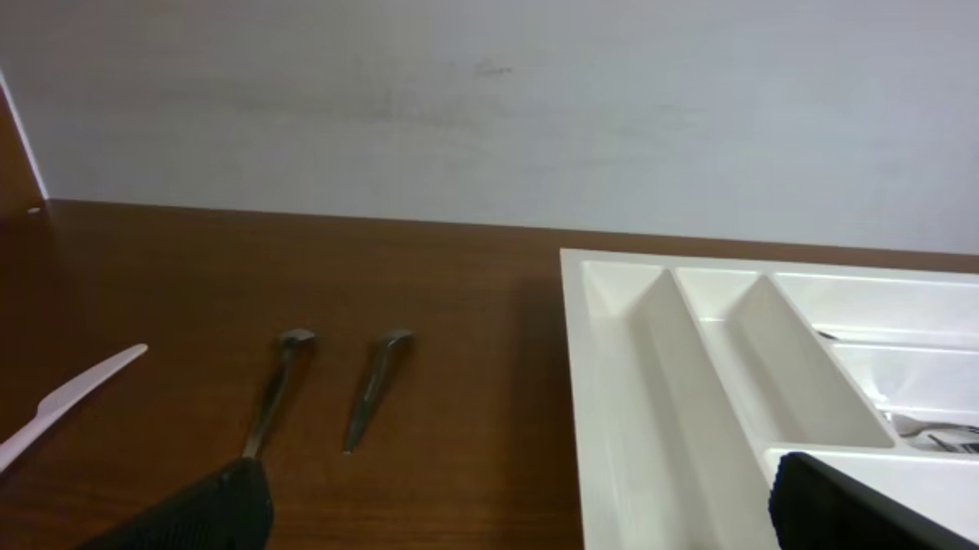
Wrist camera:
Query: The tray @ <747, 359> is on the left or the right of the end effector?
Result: right
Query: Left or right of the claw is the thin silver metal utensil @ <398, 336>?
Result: left
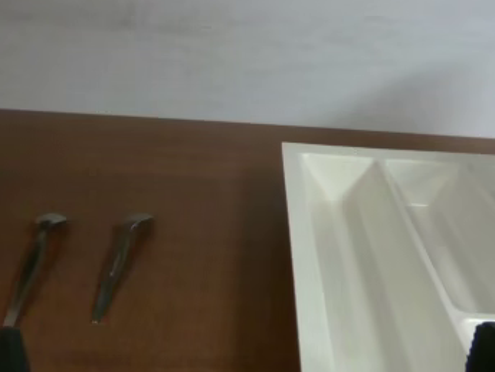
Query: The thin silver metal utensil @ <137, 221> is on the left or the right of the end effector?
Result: left
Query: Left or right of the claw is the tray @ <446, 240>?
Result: right
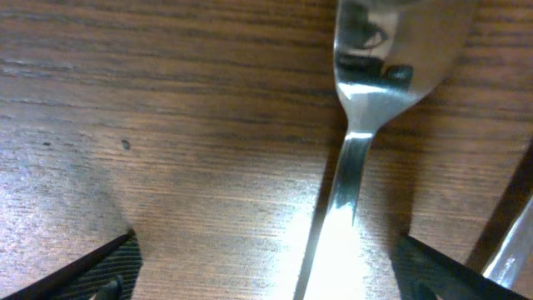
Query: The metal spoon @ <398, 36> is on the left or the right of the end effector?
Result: right
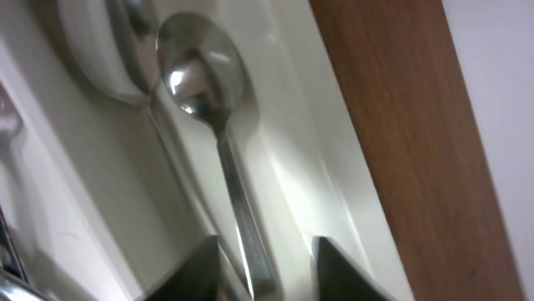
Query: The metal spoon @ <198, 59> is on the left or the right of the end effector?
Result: left
